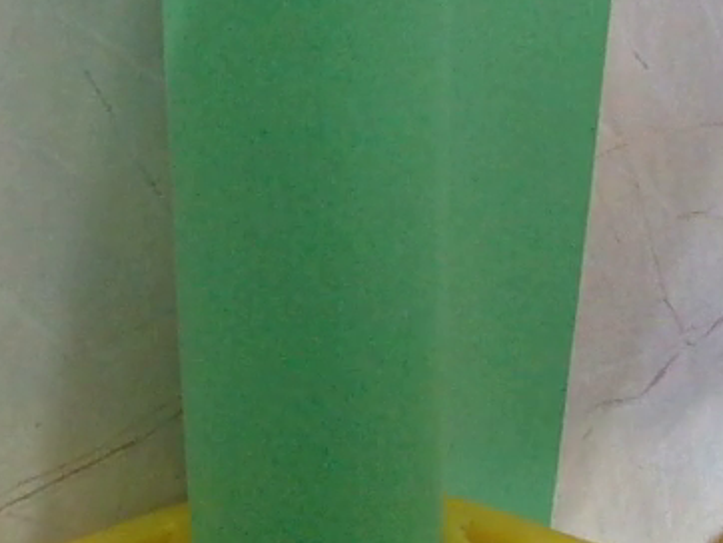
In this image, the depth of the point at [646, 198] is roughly 14.1 cm.
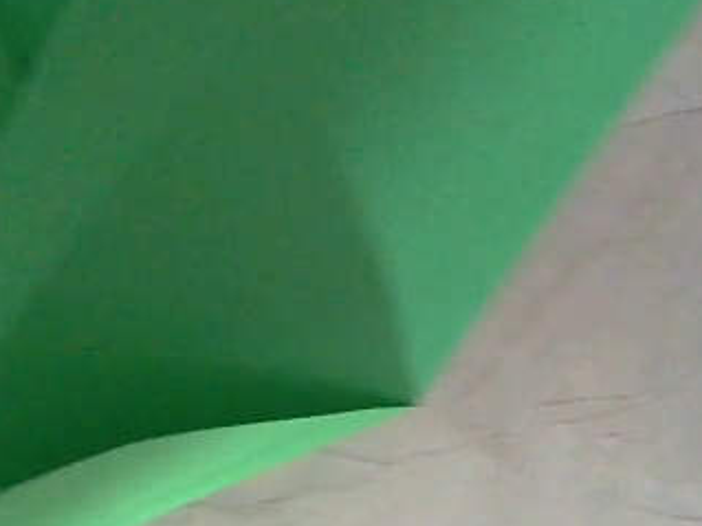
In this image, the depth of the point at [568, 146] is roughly 18.1 cm.
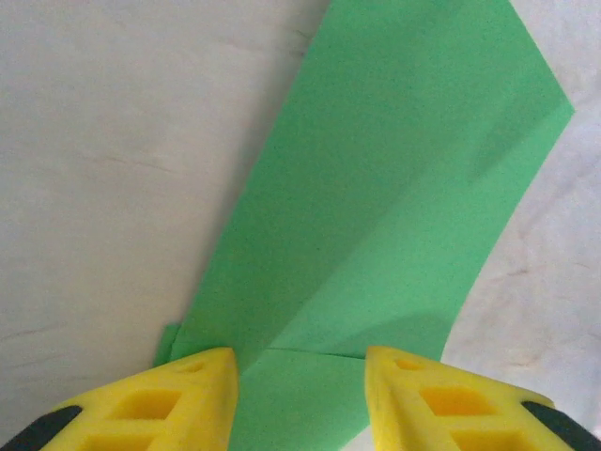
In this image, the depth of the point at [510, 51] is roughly 11.7 cm.
